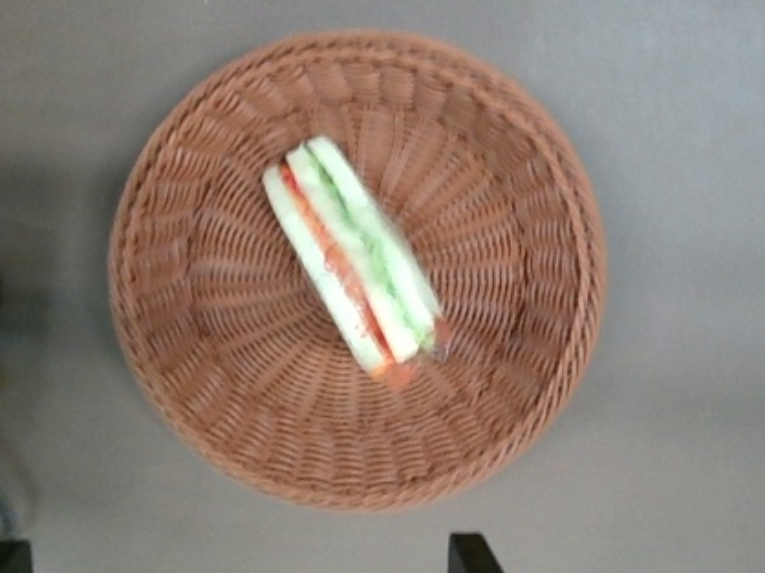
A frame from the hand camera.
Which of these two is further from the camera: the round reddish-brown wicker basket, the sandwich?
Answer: The round reddish-brown wicker basket
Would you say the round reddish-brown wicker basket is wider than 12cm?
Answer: Yes
